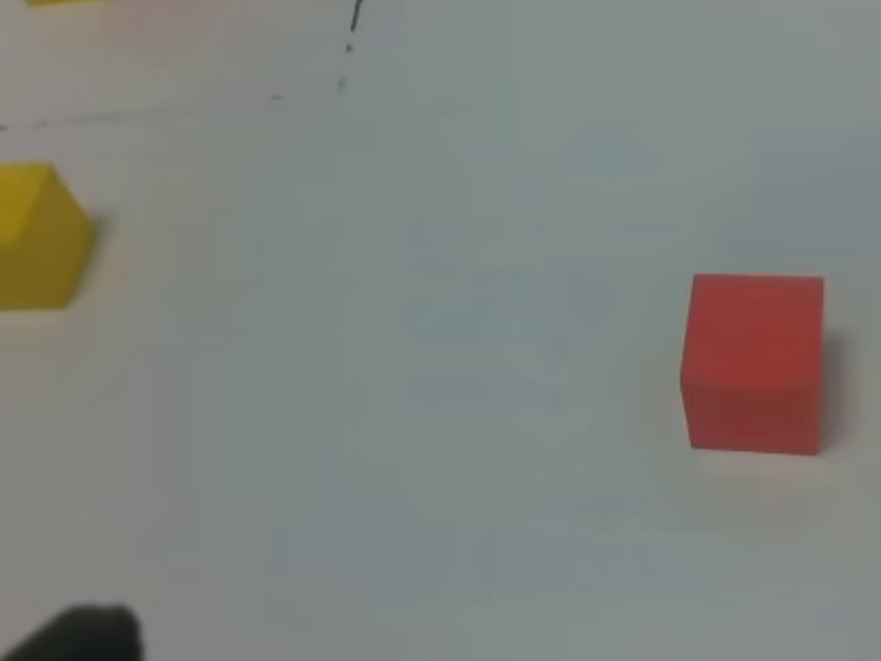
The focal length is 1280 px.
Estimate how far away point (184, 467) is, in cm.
43.4
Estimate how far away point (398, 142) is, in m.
0.513
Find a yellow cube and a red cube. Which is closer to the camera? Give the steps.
Yellow cube: pixel (5, 234), depth: about 46.7 cm
Red cube: pixel (753, 362), depth: about 37.0 cm
Comparison: 37.0 < 46.7
Closer to the camera: red cube
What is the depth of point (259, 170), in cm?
52.0
